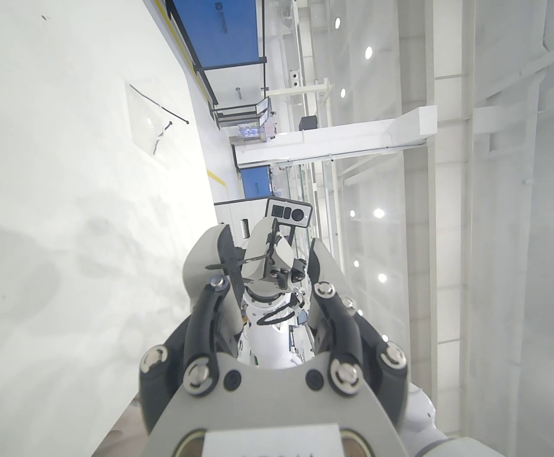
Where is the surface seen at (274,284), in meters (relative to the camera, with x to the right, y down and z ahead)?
(0.006, 0.065, 0.230)

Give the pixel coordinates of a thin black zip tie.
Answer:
[236,261]

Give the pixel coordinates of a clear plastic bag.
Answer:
[147, 122]

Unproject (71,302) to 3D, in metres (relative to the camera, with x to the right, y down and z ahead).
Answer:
(-0.167, 0.061, 0.161)

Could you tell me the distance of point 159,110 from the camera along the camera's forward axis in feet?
1.218

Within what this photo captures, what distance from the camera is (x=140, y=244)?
0.857 ft

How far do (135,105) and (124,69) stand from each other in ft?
0.143

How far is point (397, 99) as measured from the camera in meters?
2.594

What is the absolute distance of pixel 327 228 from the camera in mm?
4335

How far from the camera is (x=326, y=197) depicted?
4142mm

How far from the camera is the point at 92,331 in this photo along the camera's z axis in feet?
0.579

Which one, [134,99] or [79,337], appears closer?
[79,337]

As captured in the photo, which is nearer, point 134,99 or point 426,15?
point 134,99

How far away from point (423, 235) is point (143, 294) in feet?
11.050

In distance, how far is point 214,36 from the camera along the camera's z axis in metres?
1.751

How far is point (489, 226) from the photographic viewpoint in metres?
2.185

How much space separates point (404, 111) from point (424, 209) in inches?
53.83

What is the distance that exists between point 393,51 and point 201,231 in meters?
3.666

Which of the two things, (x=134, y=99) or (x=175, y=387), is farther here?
(x=134, y=99)
